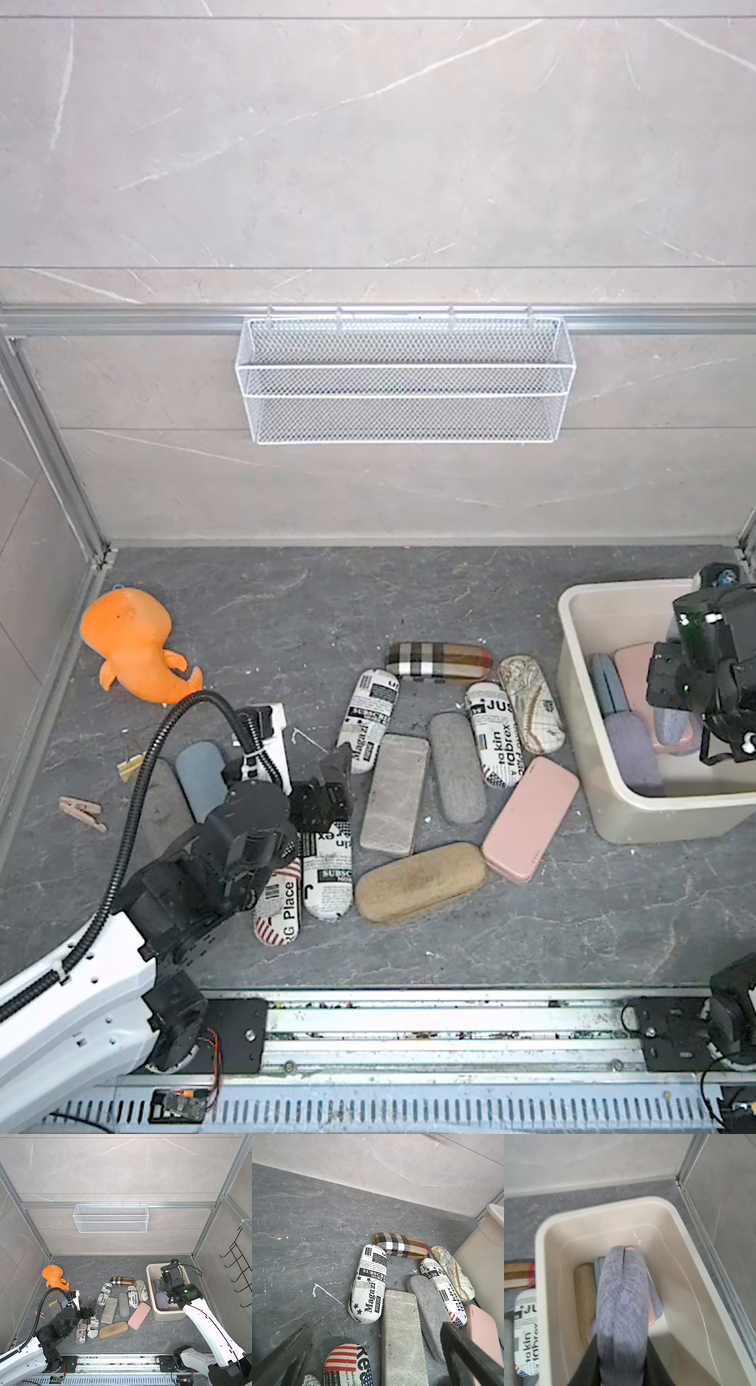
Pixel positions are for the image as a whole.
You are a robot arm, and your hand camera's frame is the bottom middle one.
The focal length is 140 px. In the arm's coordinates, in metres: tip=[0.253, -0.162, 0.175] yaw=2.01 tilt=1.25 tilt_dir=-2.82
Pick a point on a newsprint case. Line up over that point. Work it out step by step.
Newsprint case: at (369, 1284)
Going straight down, the gripper lands at: (346, 1364)
Error right in the picture ≈ 0.026 m
Error up in the picture ≈ 0.116 m
Picture right, in the arm's axes = (cos(yaw), sin(yaw)) = (cos(2.01), sin(2.01)) = (-0.425, 0.905)
Picture up, in the arm's axes = (-sin(yaw), cos(yaw)) = (-0.905, -0.425)
Move = error right · picture right + error up · picture up = 0.026 · (-0.425, 0.905) + 0.116 · (-0.905, -0.425) = (-0.116, -0.026) m
Goal = tip + move = (0.253, -0.162) + (-0.116, -0.026) = (0.137, -0.188) m
Distance to move = √((-0.116)² + (-0.026)²) = 0.119 m
Lined up before the move (within 0.02 m)? 0.119 ≥ 0.02, so no
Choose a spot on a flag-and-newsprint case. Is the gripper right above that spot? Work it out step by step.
Flag-and-newsprint case: at (344, 1362)
Going straight down, the gripper lands at: (346, 1364)
Error right in the picture ≈ -0.002 m
Error up in the picture ≈ 0.002 m
Picture right, in the arm's axes = (cos(yaw), sin(yaw)) = (cos(2.01), sin(2.01)) = (-0.425, 0.905)
Picture up, in the arm's axes = (-sin(yaw), cos(yaw)) = (-0.905, -0.425)
Move = error right · picture right + error up · picture up = -0.002 · (-0.425, 0.905) + 0.002 · (-0.905, -0.425) = (-0.001, -0.003) m
Goal = tip + move = (0.253, -0.162) + (-0.001, -0.003) = (0.252, -0.165) m
Distance to move = √((-0.001)² + (-0.003)²) = 0.003 m
Lined up (within 0.02 m)? 0.003 < 0.02, so yes
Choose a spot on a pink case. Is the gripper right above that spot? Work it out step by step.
Pink case: at (481, 1330)
Going straight down, the gripper lands at: (346, 1364)
Error right in the picture ≈ 0.270 m
Error up in the picture ≈ 0.065 m
Picture right, in the arm's axes = (cos(yaw), sin(yaw)) = (cos(2.01), sin(2.01)) = (-0.425, 0.905)
Picture up, in the arm's axes = (-sin(yaw), cos(yaw)) = (-0.905, -0.425)
Move = error right · picture right + error up · picture up = 0.270 · (-0.425, 0.905) + 0.065 · (-0.905, -0.425) = (-0.174, 0.217) m
Goal = tip + move = (0.253, -0.162) + (-0.174, 0.217) = (0.079, 0.055) m
Distance to move = √((-0.174)² + 0.217²) = 0.278 m
Lined up (within 0.02 m)? 0.278 ≥ 0.02, so no
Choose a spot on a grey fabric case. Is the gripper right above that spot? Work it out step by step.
Grey fabric case: at (427, 1308)
Going straight down, the gripper lands at: (346, 1364)
Error right in the picture ≈ 0.145 m
Error up in the picture ≈ 0.089 m
Picture right, in the arm's axes = (cos(yaw), sin(yaw)) = (cos(2.01), sin(2.01)) = (-0.425, 0.905)
Picture up, in the arm's axes = (-sin(yaw), cos(yaw)) = (-0.905, -0.425)
Move = error right · picture right + error up · picture up = 0.145 · (-0.425, 0.905) + 0.089 · (-0.905, -0.425) = (-0.142, 0.093) m
Goal = tip + move = (0.253, -0.162) + (-0.142, 0.093) = (0.111, -0.069) m
Distance to move = √((-0.142)² + 0.093²) = 0.170 m
Lined up (within 0.02 m)? 0.170 ≥ 0.02, so no
